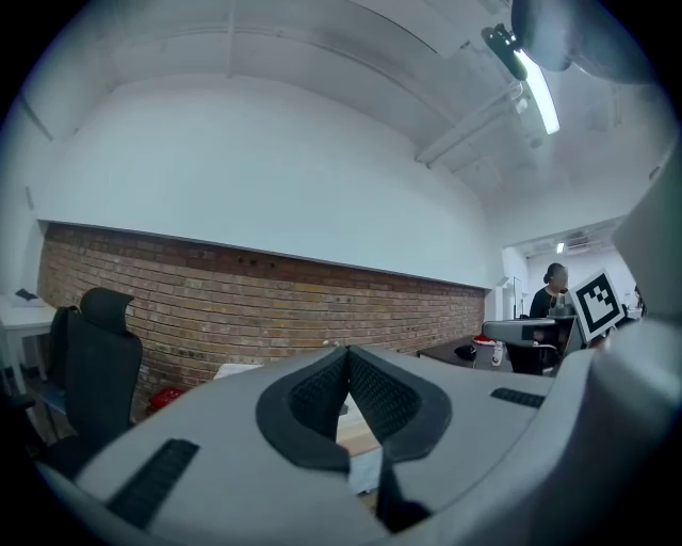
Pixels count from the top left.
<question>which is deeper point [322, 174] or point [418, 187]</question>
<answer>point [418, 187]</answer>
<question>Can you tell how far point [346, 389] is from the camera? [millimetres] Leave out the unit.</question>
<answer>100</answer>
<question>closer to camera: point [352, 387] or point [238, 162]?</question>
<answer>point [352, 387]</answer>
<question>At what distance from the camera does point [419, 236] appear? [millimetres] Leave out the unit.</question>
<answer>1360</answer>
